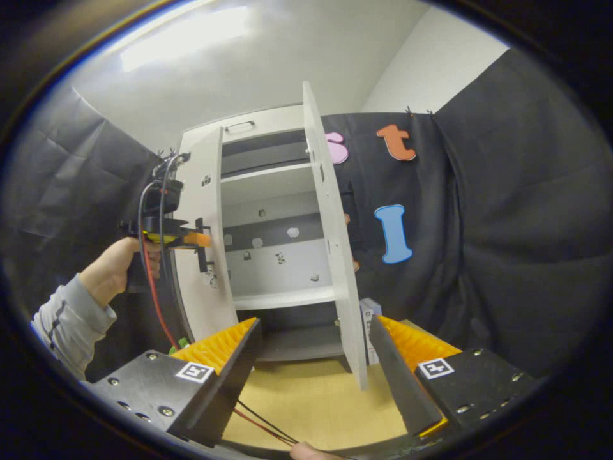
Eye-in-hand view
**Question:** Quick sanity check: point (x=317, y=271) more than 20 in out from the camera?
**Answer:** yes

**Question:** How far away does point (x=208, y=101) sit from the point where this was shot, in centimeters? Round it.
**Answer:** 157 cm

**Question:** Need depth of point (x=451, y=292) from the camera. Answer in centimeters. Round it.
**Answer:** 85 cm

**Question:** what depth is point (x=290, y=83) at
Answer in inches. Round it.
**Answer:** 63 in

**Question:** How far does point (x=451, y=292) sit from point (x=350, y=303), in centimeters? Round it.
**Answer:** 93 cm

